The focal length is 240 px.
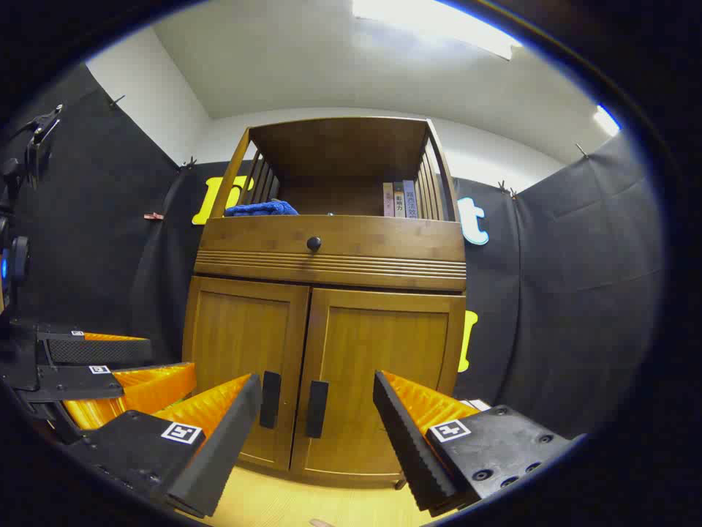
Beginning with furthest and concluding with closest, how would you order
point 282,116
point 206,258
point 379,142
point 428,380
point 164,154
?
point 282,116, point 164,154, point 379,142, point 206,258, point 428,380

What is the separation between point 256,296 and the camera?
419 millimetres

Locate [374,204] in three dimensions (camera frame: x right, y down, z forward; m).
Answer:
(0.096, -0.256, 0.876)

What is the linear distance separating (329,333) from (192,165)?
1394 millimetres

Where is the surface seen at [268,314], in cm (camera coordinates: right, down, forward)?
(-15.2, 10.9, 40.9)

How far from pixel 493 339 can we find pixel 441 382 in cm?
71.9

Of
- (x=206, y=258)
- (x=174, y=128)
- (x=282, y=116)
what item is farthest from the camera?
(x=282, y=116)

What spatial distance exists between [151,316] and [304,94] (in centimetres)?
227.1

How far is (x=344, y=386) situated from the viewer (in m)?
0.365

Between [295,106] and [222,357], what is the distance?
2.358 metres

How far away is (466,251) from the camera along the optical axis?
3.109 ft

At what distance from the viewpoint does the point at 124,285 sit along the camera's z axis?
0.674 metres

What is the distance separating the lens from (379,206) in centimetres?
87.4

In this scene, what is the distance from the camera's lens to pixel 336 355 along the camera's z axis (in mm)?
381

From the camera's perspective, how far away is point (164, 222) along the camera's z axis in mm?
926

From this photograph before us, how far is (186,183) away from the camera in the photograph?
1.014m

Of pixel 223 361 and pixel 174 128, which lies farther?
pixel 174 128

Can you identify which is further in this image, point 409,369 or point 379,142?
point 379,142

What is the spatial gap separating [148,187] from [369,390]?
4.444 feet

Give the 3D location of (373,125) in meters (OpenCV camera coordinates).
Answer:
(0.089, -0.491, 0.622)

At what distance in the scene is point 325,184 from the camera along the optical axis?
0.928 metres

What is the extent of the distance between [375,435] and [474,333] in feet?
2.361

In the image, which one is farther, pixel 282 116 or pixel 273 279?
pixel 282 116
